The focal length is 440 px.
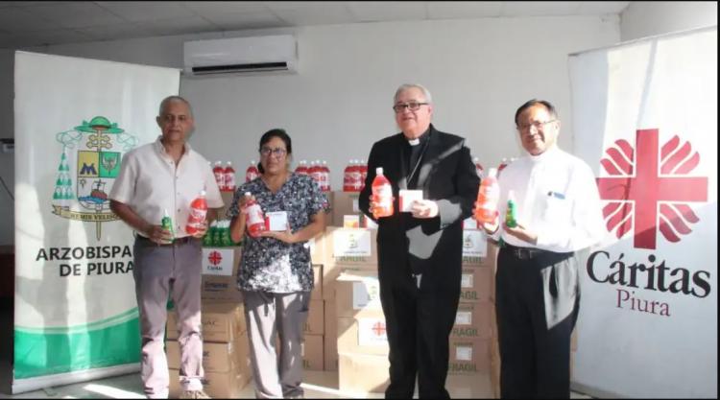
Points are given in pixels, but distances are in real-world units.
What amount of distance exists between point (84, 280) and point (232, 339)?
1.01 m

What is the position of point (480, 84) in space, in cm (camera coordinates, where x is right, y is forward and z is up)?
(101, 365, 97)

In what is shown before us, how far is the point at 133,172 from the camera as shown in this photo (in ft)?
6.66

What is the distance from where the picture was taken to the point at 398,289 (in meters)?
1.78

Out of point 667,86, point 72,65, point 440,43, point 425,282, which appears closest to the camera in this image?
point 425,282

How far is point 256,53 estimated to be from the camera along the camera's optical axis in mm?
3830

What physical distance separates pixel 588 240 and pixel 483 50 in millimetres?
2457

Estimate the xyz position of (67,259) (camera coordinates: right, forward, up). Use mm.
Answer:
(-1696, 2527, -345)

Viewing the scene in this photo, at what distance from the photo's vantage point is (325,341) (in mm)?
2770

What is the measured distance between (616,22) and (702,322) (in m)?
2.26

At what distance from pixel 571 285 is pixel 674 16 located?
1292 millimetres

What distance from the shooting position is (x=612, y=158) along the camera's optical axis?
90.0 inches

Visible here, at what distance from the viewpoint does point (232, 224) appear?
1961mm

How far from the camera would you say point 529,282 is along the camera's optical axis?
5.29ft

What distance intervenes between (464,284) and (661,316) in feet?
3.13

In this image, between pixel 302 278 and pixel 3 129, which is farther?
pixel 3 129

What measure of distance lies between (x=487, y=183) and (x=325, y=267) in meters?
1.34

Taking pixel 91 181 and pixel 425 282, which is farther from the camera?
pixel 91 181

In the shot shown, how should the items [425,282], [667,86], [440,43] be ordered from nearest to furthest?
[425,282]
[667,86]
[440,43]

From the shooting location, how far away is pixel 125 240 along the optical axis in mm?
2668

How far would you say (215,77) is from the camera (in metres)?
4.04

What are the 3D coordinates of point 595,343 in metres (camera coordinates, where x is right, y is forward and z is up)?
(1.28, 2.37, -0.78)

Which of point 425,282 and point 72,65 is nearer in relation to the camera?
point 425,282
